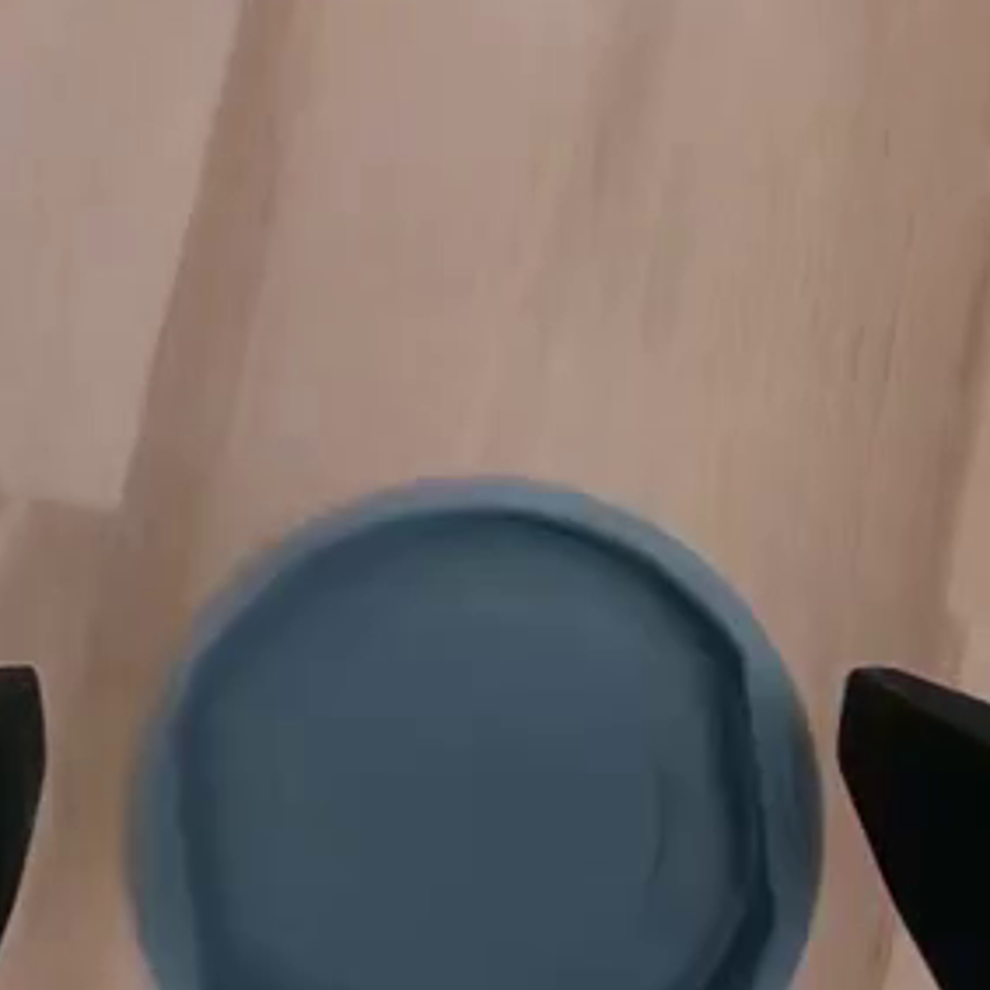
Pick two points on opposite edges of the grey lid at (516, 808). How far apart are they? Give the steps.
Physical span ≈ 6.7 cm
Edge pixels: (138, 808), (816, 808)
Apparent span = 816 − 138 = 678 px
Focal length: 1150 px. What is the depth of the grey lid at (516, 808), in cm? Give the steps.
Depth = focal length × physical span ÷ apparent span = 1150 × 6.7 ÷ 678 = 11.4 cm
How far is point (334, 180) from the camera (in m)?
0.196
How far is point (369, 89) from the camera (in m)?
0.198
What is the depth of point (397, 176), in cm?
19.7
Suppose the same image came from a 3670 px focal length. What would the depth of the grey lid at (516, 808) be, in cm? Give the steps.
Depth = focal length × physical span ÷ apparent span = 3670 × 6.7 ÷ 678 = 36.3 cm
